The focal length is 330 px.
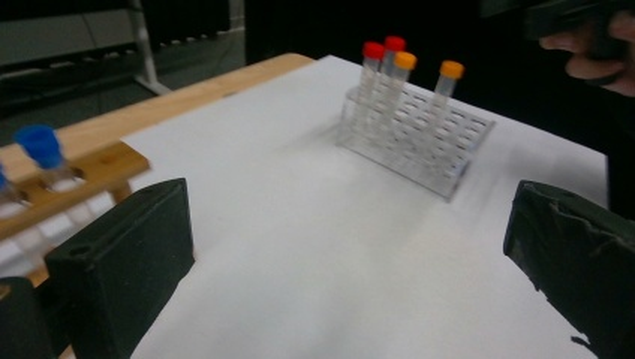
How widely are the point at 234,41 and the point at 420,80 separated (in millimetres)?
1842

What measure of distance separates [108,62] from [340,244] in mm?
2147

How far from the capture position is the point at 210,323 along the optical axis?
223 mm

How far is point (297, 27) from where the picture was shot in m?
1.434

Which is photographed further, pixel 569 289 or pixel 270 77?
pixel 270 77

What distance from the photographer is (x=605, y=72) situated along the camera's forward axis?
27.9 cm

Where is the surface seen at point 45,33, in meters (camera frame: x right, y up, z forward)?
(-1.094, 0.590, 1.302)

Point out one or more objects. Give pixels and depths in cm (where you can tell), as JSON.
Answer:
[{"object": "wooden rack", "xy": [81, 175], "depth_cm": 20.4}, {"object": "blue cap", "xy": [38, 144], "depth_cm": 16.4}, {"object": "clear rack", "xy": [442, 153]}]

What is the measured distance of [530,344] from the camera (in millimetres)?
240

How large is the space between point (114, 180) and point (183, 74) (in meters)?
1.908

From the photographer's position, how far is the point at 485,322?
250 millimetres

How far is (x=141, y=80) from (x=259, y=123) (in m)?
1.601

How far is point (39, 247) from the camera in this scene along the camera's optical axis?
194 millimetres

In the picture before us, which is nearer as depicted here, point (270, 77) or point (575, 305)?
point (575, 305)

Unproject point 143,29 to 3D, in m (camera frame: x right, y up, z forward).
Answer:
(-0.814, 0.706, 1.512)

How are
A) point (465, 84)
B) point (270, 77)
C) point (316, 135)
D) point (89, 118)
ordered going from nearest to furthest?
point (316, 135)
point (270, 77)
point (465, 84)
point (89, 118)

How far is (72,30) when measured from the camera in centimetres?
136.6

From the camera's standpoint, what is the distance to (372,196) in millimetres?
348
